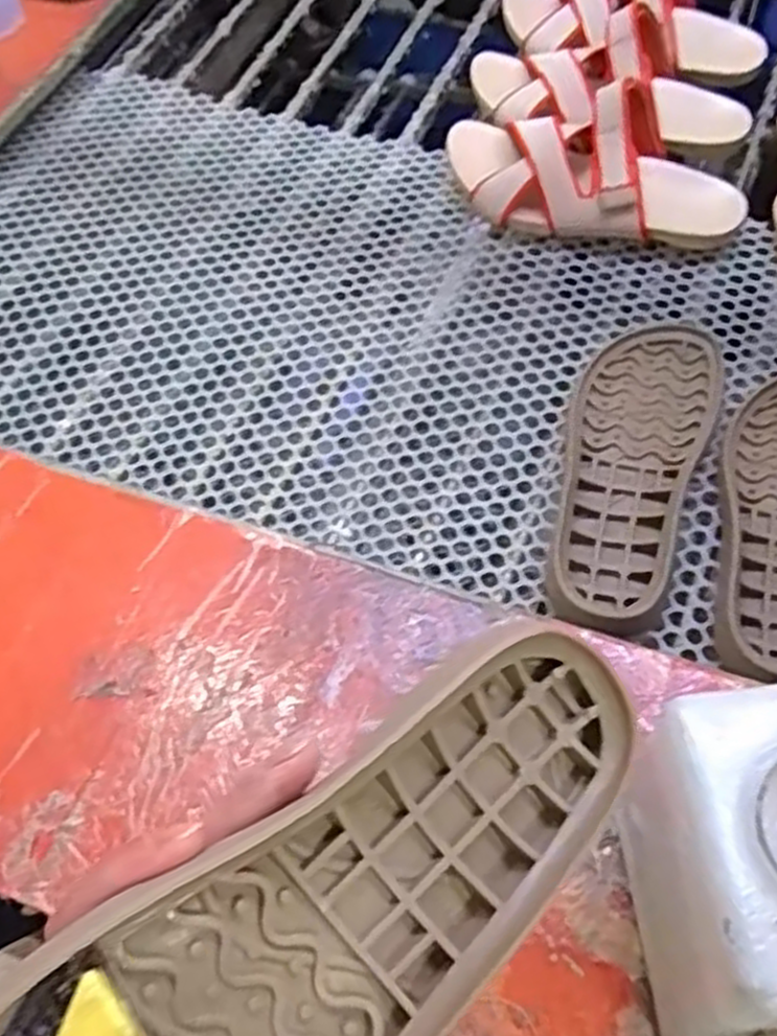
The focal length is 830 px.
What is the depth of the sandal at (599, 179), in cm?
65.1
